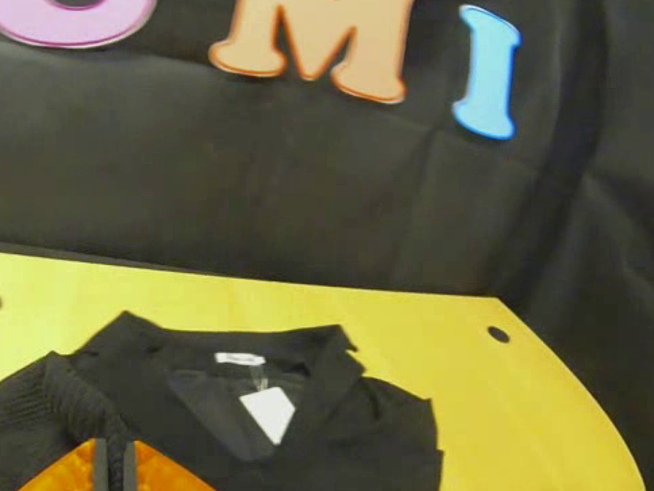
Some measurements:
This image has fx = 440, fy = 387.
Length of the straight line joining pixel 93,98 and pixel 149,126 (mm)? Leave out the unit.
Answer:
91
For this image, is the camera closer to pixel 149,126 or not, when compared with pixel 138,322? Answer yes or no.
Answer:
No
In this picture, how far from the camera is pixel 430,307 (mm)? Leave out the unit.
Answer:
741
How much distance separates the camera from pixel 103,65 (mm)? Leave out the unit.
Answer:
474
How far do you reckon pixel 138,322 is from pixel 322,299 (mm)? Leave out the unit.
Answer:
296
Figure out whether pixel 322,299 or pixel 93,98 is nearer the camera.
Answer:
pixel 93,98
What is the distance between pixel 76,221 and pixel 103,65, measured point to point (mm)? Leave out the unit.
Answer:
267
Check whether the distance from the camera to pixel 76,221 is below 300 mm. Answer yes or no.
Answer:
No
